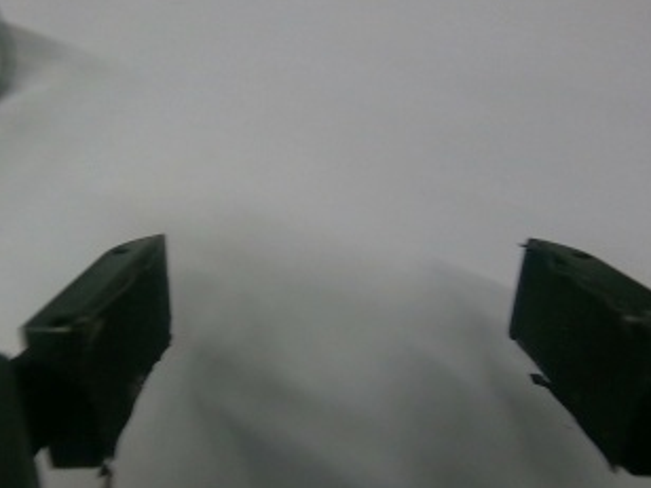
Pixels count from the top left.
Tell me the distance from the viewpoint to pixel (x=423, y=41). It's 20.2cm away.
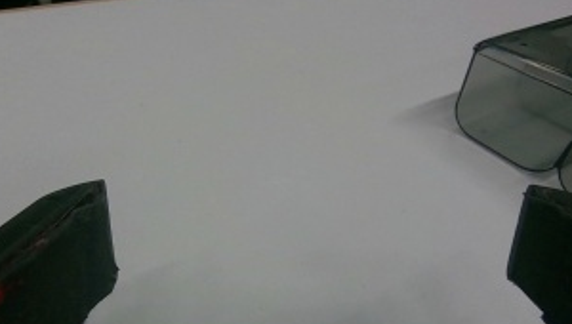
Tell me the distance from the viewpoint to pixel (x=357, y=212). It's 18.2cm away.
